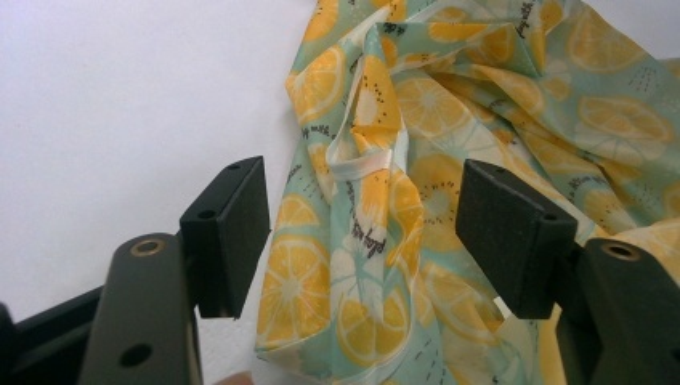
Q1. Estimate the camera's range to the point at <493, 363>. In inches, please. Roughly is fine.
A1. 5 in

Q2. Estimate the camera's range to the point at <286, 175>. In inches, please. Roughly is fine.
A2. 8 in

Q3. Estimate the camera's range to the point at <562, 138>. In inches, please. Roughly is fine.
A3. 8 in

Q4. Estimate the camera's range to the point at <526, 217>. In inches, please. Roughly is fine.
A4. 3 in

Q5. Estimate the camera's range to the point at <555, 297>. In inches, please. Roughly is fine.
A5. 3 in

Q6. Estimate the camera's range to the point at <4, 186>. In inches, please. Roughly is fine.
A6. 7 in

